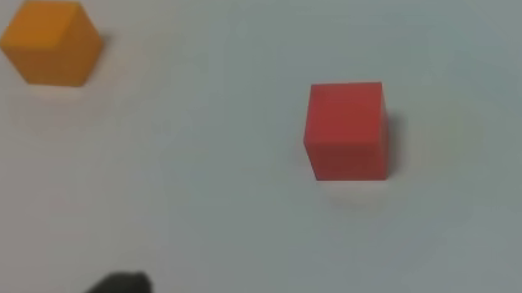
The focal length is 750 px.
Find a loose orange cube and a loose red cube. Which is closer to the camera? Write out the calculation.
Loose orange cube: pixel (50, 41), depth ≈ 46.8 cm
Loose red cube: pixel (346, 131), depth ≈ 39.4 cm
Compare the depths: 39.4 < 46.8
Closer to the camera: loose red cube
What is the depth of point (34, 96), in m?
0.492
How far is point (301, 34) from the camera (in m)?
0.502
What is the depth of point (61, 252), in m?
0.414
